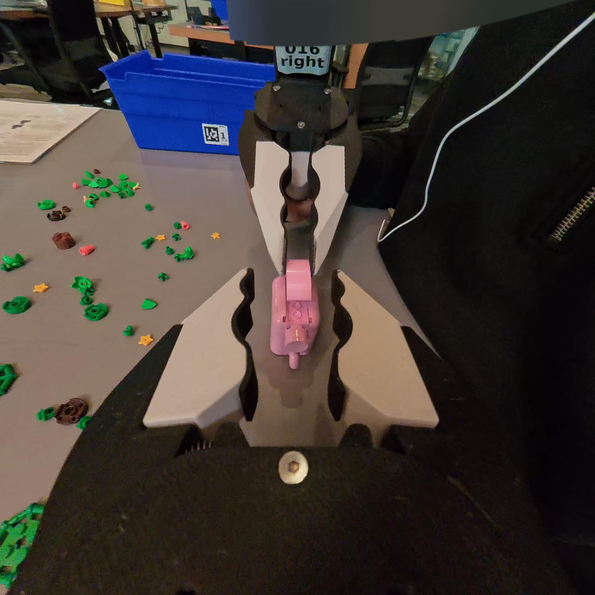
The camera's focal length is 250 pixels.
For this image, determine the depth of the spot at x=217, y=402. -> Roughly 6.6 cm from the viewpoint.
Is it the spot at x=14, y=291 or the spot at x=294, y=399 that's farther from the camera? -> The spot at x=14, y=291 lies farther out.
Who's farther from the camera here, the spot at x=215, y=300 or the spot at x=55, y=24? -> The spot at x=55, y=24, I'd say.
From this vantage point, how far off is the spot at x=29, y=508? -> About 12.9 cm.
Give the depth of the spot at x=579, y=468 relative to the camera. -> That's 13.8 cm.
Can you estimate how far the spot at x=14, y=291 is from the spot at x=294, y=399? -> My estimate is 26.0 cm.
